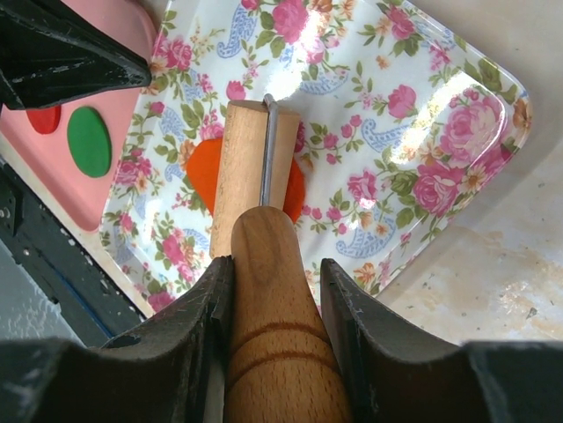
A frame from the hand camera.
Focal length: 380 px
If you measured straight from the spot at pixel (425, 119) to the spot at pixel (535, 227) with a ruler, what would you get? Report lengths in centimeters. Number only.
7.3
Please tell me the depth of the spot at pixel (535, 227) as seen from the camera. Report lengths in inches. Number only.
6.8
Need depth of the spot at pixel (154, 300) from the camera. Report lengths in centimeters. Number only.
34.0
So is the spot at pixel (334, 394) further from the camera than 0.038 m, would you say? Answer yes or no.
yes
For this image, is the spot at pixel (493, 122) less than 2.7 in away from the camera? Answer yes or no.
no
